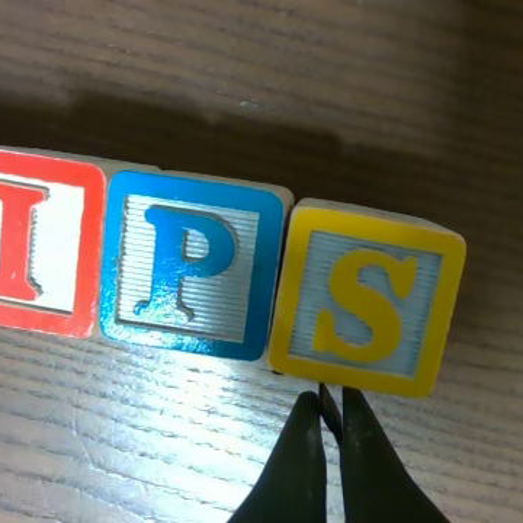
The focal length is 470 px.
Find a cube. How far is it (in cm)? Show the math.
Pixel: (374, 260)
Opposite edges: (352, 385), (382, 212)
Apparent span = √((382 - 352)² + (385 - 212)²) = 176 px
Actual span ≈ 3.0 cm
Distance = focal length × actual span / apparent span = 470 × 3.0 / 176 = 8.0 cm
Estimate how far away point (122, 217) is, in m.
0.078
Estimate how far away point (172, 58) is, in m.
0.103
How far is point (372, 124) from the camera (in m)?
0.104
